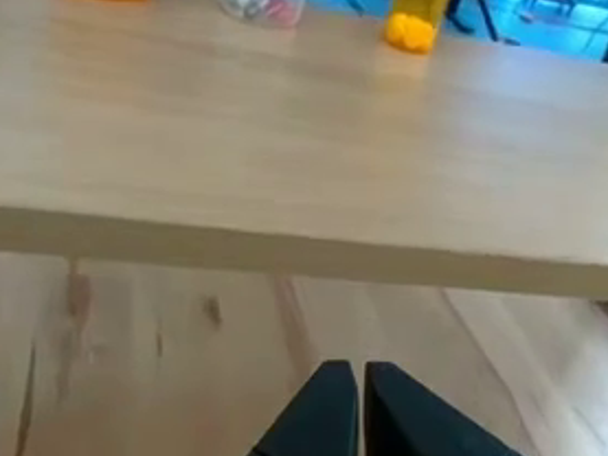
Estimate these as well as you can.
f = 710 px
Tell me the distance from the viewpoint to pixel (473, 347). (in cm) About 38.8 cm from the camera.
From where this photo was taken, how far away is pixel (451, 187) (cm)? That's 20.4 cm.
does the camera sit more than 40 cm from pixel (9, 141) No
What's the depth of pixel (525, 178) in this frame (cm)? Its depth is about 22.1 cm.
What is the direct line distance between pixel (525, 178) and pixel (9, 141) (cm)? Around 14.6 cm, point to point.
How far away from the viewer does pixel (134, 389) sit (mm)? Pixel (134, 389) sits about 305 mm away.
